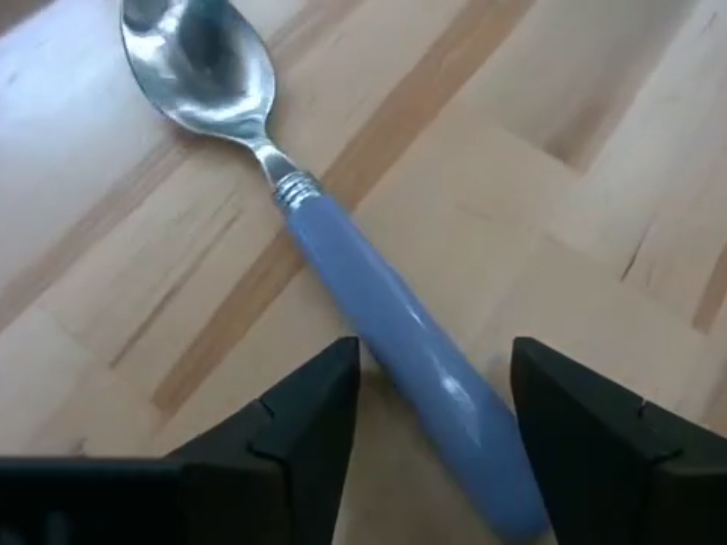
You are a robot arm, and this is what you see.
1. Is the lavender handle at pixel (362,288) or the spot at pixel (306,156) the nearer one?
The lavender handle at pixel (362,288).
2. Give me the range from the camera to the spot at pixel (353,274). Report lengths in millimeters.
110 millimeters.
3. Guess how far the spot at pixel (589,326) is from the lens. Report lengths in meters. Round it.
0.11 meters.
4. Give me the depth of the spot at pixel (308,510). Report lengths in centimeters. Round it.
7 centimeters.
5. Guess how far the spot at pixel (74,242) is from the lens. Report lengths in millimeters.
123 millimeters.
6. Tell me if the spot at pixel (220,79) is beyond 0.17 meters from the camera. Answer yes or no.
No.
